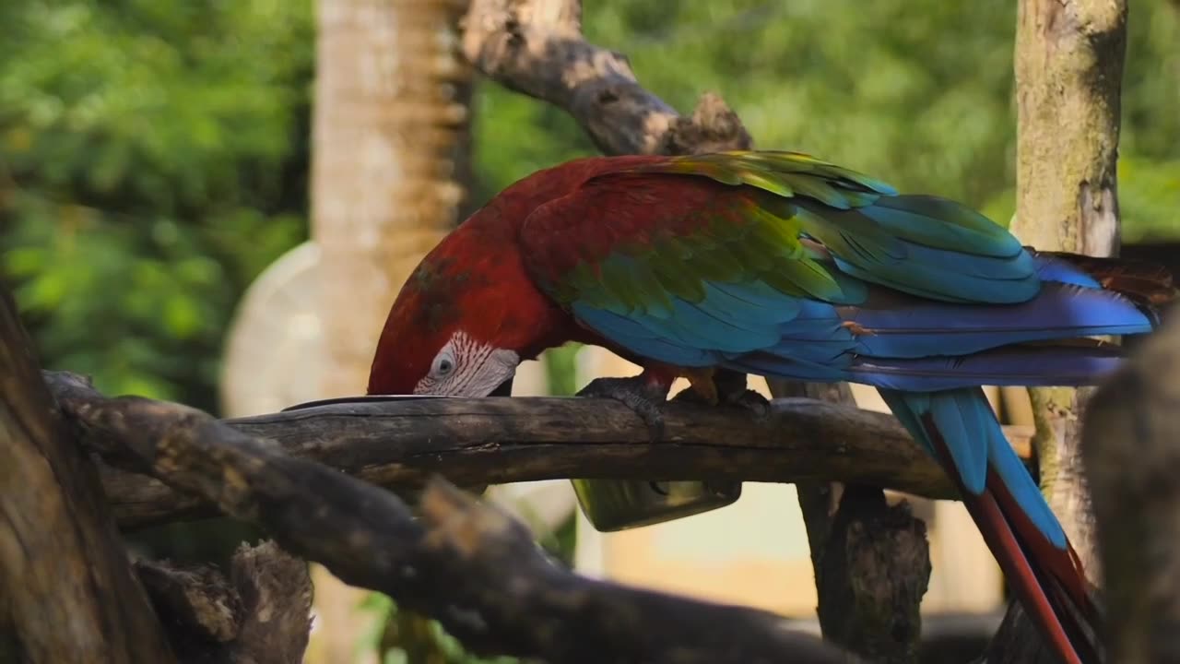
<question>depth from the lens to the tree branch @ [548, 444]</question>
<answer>1383mm</answer>
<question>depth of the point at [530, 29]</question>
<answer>1966mm</answer>
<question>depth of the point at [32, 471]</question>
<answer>1122mm</answer>
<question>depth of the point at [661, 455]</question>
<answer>1471mm</answer>
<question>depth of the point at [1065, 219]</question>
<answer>1649mm</answer>
